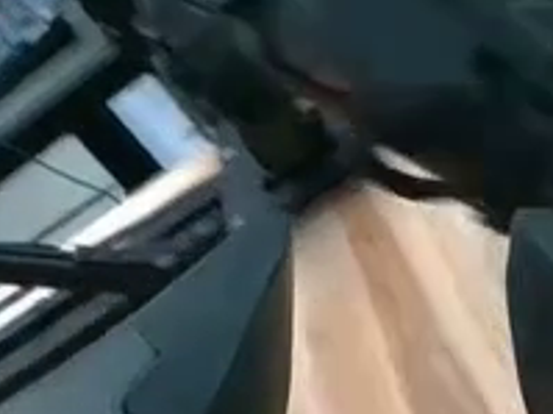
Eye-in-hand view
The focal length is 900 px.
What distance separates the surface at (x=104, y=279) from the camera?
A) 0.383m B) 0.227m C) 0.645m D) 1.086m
C) 0.645m
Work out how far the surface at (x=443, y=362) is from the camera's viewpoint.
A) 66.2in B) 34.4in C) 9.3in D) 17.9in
D) 17.9in
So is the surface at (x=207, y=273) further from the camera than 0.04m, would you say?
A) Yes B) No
A) Yes
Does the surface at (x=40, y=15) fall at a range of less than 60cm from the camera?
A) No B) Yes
A) No
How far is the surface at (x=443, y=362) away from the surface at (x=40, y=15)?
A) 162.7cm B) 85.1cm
B) 85.1cm
